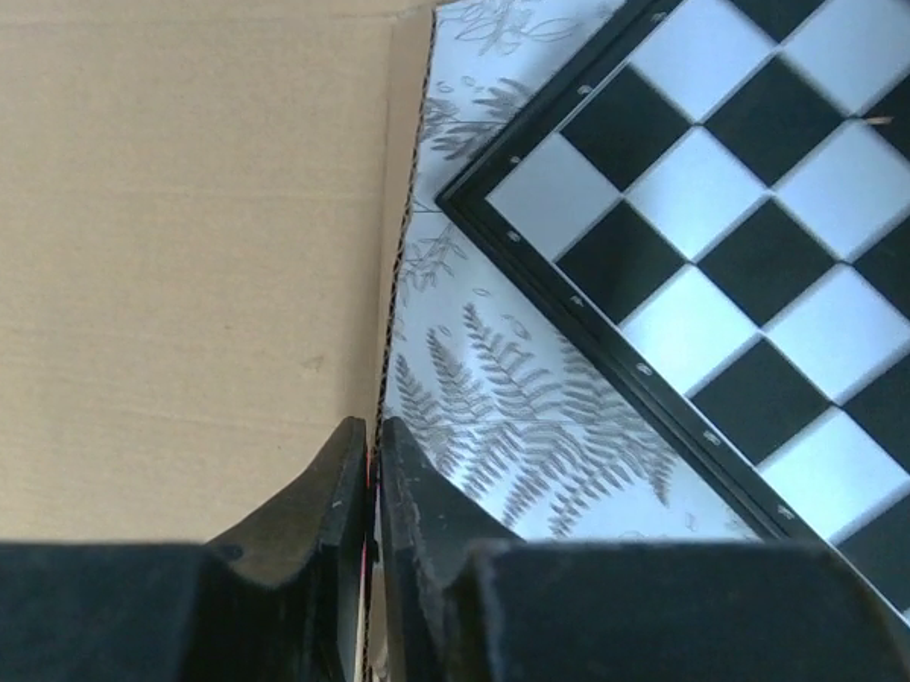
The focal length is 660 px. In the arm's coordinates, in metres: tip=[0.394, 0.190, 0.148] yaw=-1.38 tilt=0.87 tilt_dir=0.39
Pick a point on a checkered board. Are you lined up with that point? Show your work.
Checkered board: pixel (711, 199)
Spot straight below the gripper: (451, 384)
Error right in the picture ≈ 0.098 m
Error up in the picture ≈ 0.071 m
Picture right, in the arm's axes = (cos(yaw), sin(yaw)) = (cos(-1.38), sin(-1.38)) = (0.190, -0.982)
Picture up, in the arm's axes = (-sin(yaw), cos(yaw)) = (0.982, 0.190)
Move = error right × picture right + error up × picture up = 0.098 × (0.190, -0.982) + 0.071 × (0.982, 0.190) = (0.088, -0.083) m
Target = tip + move = (0.394, 0.190) + (0.088, -0.083) = (0.482, 0.107) m
Distance to move = √(0.088² + (-0.083)²) = 0.121 m
Lined up (within 0.02 m)? 0.121 ≥ 0.02, so no
